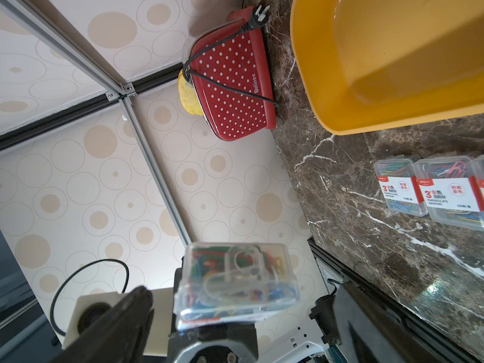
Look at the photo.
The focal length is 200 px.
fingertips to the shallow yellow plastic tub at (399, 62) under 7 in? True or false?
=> false
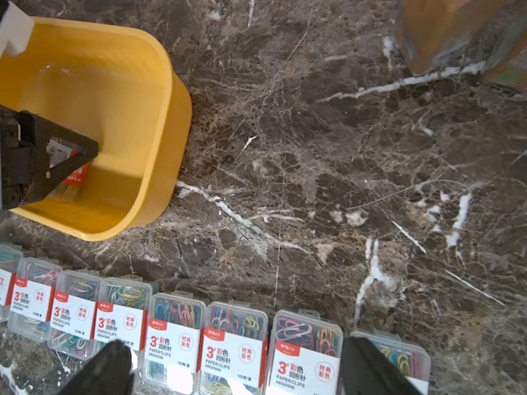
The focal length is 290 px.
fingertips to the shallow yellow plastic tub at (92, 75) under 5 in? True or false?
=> false
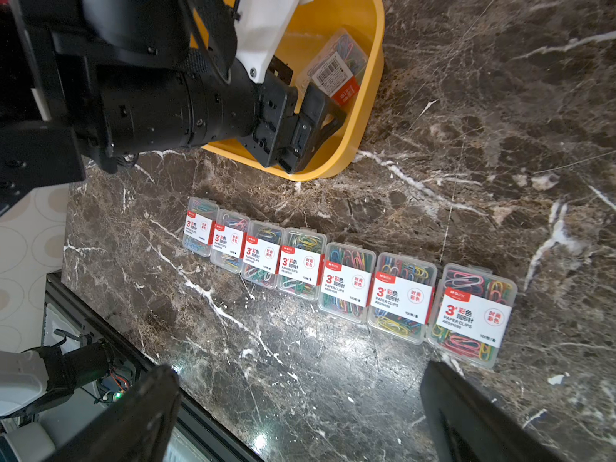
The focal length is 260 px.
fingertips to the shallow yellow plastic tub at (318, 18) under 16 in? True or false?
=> true
